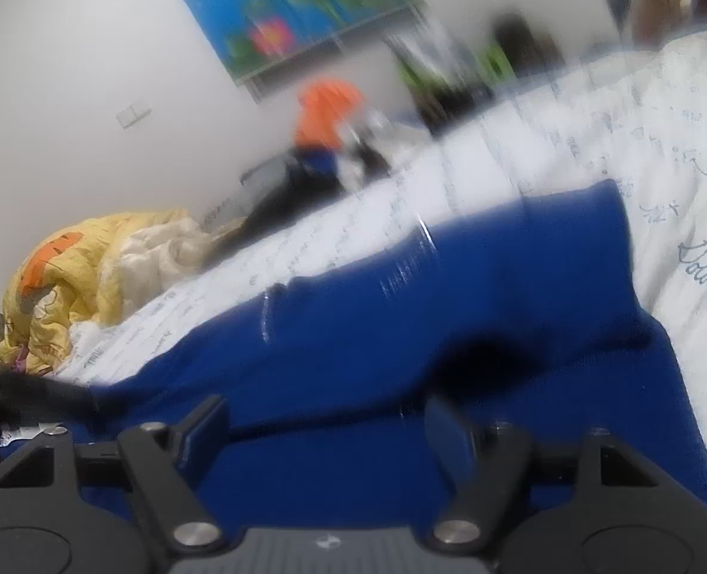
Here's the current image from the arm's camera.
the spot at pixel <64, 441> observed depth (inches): 2.9
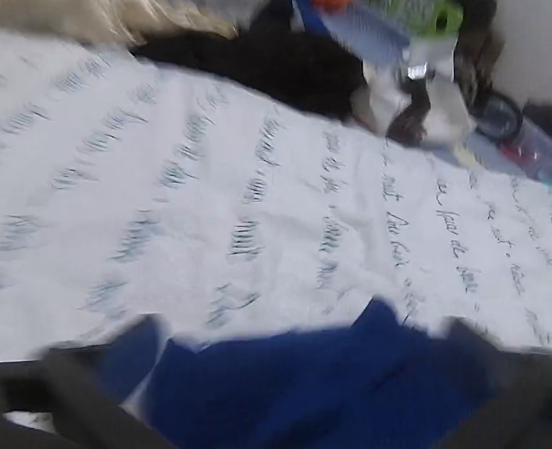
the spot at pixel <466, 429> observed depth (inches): 2.7
